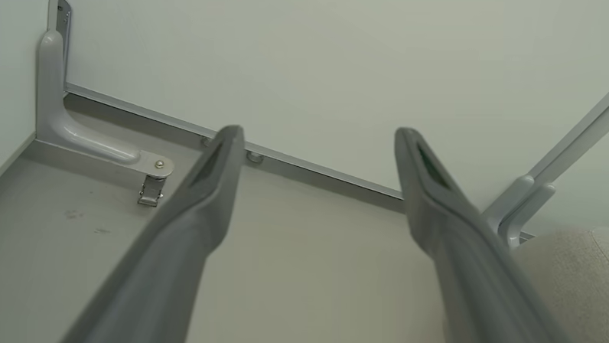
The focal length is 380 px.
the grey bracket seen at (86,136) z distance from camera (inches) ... 22.9
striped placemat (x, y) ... no striped placemat in view
